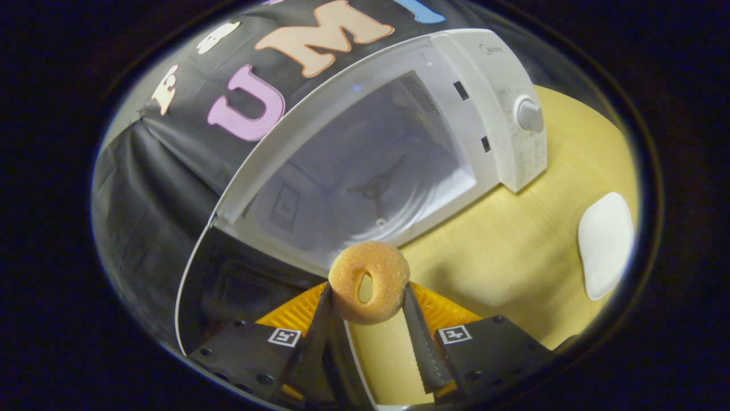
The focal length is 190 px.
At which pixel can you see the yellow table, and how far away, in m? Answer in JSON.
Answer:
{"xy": [514, 252], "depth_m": 0.164}

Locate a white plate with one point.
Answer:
[606, 243]

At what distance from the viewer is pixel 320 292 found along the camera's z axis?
121mm

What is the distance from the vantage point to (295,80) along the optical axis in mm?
372

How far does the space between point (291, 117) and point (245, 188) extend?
9.6 cm

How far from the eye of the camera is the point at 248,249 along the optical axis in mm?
199

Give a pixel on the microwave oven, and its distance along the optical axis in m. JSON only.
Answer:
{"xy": [456, 103], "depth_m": 0.129}

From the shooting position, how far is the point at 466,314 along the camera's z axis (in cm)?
7.9

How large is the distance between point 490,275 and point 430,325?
153 mm

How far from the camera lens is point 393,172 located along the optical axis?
1.092 feet

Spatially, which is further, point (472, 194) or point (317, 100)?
point (472, 194)

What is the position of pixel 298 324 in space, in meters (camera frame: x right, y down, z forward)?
(-0.037, 0.072, 0.077)

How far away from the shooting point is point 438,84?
0.12m

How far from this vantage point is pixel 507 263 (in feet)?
0.54

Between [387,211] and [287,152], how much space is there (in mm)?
186

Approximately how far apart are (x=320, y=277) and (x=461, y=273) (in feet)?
0.73

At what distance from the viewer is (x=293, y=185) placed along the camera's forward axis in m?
0.36

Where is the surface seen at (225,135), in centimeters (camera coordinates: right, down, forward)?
(-46.7, -28.7, 42.3)

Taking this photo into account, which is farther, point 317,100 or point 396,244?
point 396,244

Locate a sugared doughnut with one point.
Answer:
(369,282)

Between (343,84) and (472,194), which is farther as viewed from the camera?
(472,194)
